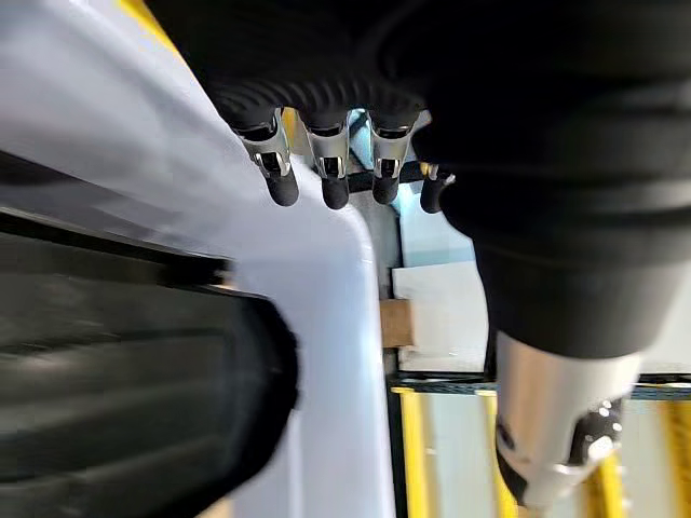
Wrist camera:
> What's the camera depth reading for pixel 83,382? Reply in plain English.
Looks like 12.3 centimetres.
> Along the viewing direction, how far away is pixel 365,363? Reply in plain English.
Looks like 30.1 centimetres.
> Quick one: depth of pixel 438,186? Reply in plain English.
Close to 15.3 centimetres.
> What distance separates pixel 77,485 from pixel 365,363? Reply in plain English.
About 21.4 centimetres.
> Depth comparison between pixel 106,191 and pixel 92,493: which is farther? Reply in plain English.
The farther one is pixel 106,191.
